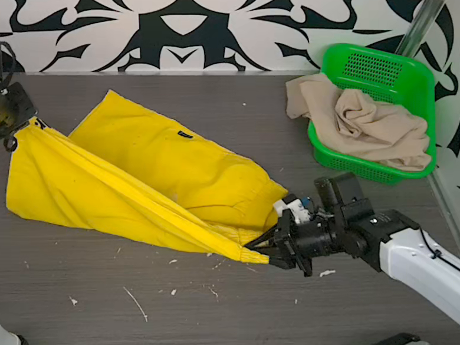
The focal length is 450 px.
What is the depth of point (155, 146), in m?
1.089
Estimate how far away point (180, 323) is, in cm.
83.0
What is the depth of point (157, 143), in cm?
108.9
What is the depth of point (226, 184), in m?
0.998
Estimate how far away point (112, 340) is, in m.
0.814
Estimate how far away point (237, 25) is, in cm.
117.1
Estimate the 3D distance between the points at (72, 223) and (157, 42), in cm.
52.9
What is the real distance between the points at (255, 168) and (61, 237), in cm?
44.7
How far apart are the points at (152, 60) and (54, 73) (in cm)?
28.0
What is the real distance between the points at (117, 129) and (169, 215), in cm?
38.7
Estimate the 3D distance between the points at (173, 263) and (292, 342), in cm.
25.8
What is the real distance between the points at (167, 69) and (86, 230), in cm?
54.5
